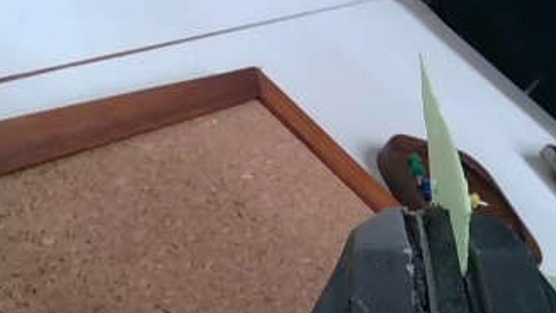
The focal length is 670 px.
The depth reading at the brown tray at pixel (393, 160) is 354 mm.
